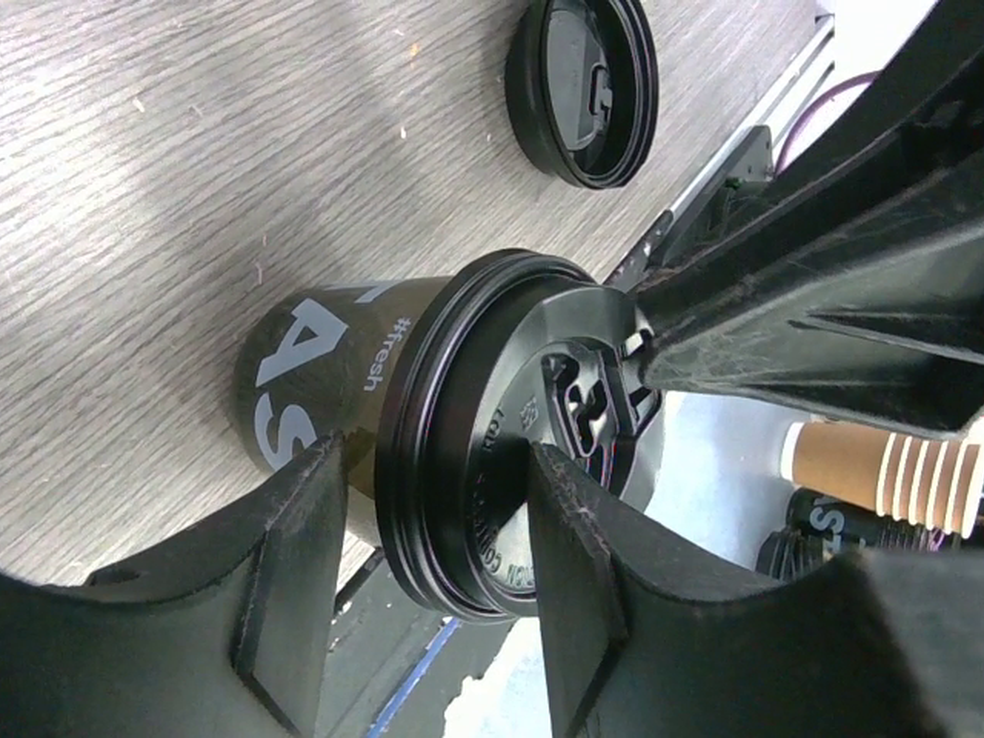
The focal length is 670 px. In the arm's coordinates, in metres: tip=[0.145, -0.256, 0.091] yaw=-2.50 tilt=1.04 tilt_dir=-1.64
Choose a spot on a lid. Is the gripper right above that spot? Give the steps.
Lid: at (581, 54)
Where the gripper would land: (263, 409)
Error right in the image ≈ 0.166 m
Error up in the image ≈ 0.135 m
Image right, in the arm's axes = (cos(yaw), sin(yaw)) = (cos(-2.50), sin(-2.50)) = (-0.801, -0.598)
Image up, in the arm's axes = (-sin(yaw), cos(yaw)) = (0.598, -0.801)
Move = error right · image right + error up · image up = 0.166 · (-0.801, -0.598) + 0.135 · (0.598, -0.801) = (-0.052, -0.207) m
Target = tip + move = (0.145, -0.256) + (-0.052, -0.207) = (0.093, -0.463) m
Length of the move = √((-0.052)² + (-0.207)²) = 0.213 m
Lined up (within 0.02 m)? 0.213 ≥ 0.02, so no
